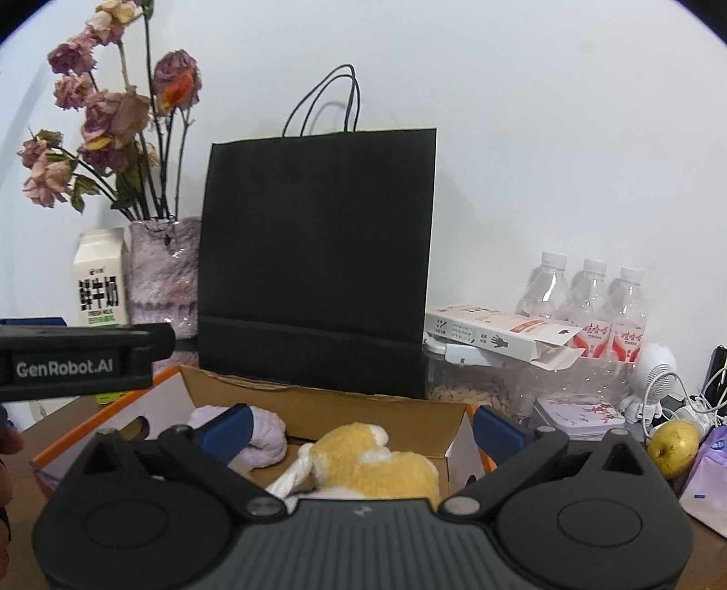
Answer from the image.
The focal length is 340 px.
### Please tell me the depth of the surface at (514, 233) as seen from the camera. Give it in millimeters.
385 millimeters.

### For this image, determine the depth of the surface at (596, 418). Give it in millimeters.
296 millimeters.

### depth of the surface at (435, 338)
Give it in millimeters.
337 millimeters.

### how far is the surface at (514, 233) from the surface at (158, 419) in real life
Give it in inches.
18.4 inches.

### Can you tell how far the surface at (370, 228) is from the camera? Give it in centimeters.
29.9 centimeters.

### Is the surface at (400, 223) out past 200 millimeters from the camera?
Yep.

